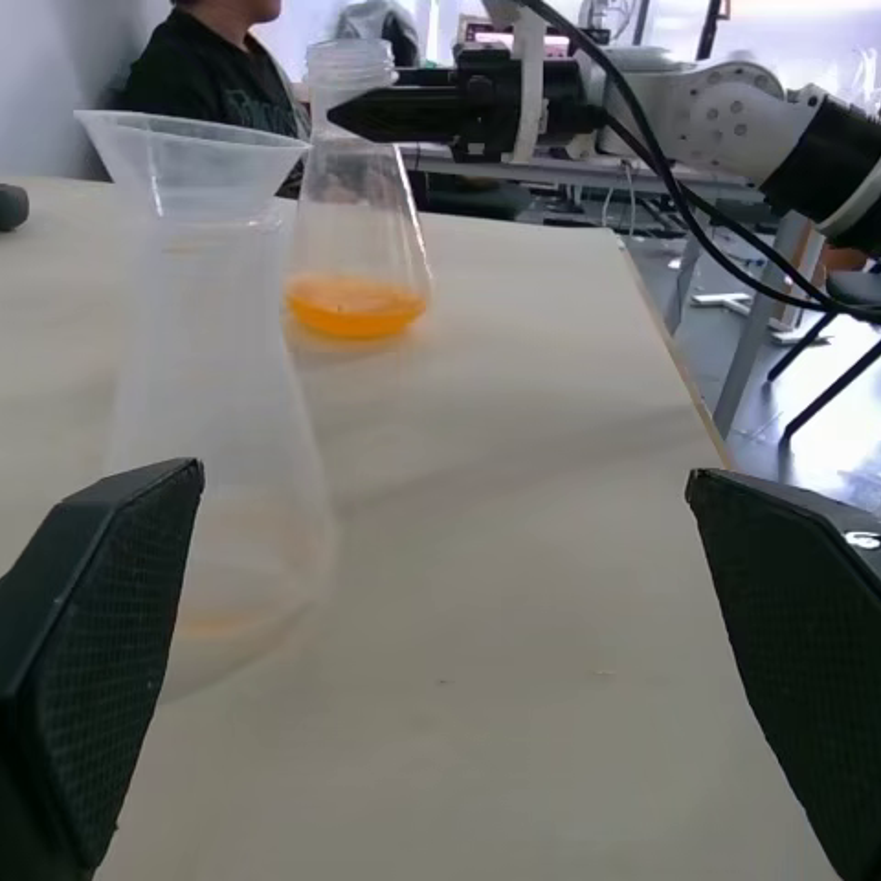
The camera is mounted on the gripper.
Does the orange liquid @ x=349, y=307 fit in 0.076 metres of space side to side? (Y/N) Y
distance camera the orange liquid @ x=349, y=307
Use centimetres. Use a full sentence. The z-distance from the camera to the orange liquid @ x=349, y=307 is 43.8 centimetres.
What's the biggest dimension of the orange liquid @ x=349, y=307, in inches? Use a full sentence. The longest side of the orange liquid @ x=349, y=307 is approximately 3.3 inches.
